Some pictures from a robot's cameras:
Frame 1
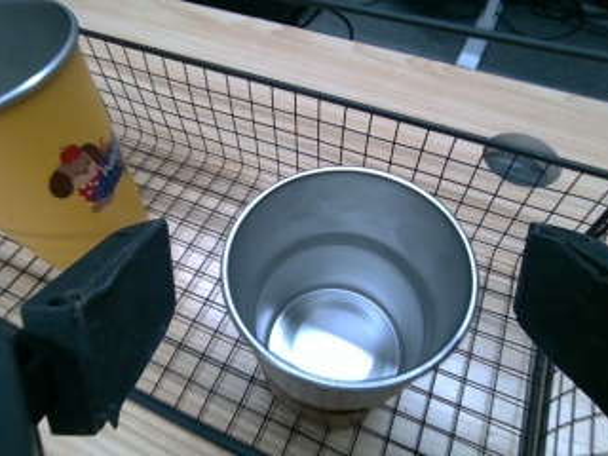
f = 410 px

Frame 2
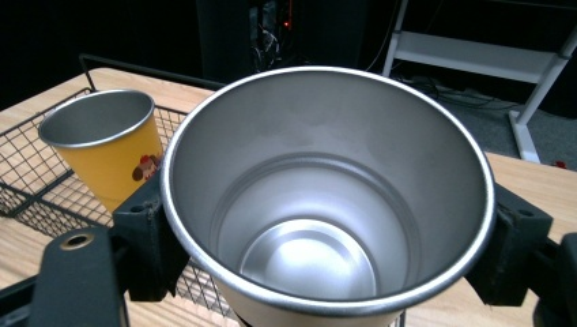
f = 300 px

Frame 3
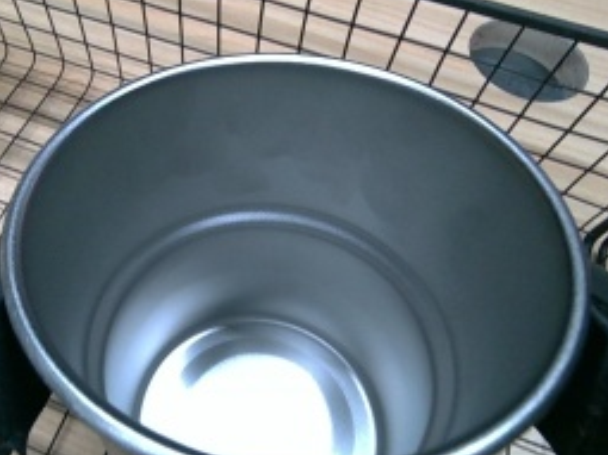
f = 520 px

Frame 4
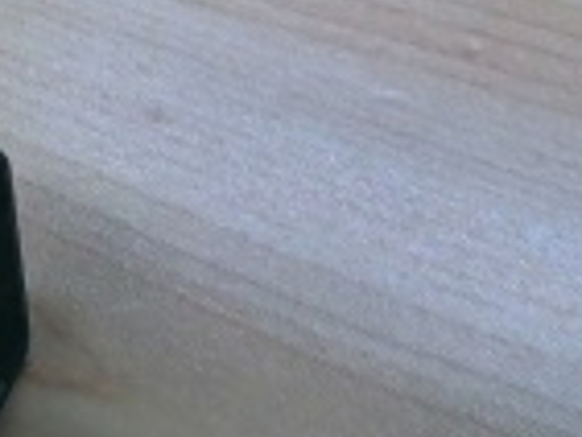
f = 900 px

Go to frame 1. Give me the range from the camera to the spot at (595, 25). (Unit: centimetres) 150.3 centimetres
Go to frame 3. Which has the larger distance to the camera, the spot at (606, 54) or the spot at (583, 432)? The spot at (606, 54)
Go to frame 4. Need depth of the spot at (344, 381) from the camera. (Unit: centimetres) 9.9 centimetres
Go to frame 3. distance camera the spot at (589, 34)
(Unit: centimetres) 13.5 centimetres
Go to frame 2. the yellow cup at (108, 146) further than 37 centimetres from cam Nope
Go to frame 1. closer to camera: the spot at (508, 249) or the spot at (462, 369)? The spot at (462, 369)
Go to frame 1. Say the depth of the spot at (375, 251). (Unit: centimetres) 17.9 centimetres
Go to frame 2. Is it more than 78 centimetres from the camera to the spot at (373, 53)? Yep
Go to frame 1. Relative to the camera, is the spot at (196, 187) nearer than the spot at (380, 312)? Nope
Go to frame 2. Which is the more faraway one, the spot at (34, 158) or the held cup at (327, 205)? The spot at (34, 158)
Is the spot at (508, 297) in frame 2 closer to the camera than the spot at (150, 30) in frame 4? Yep
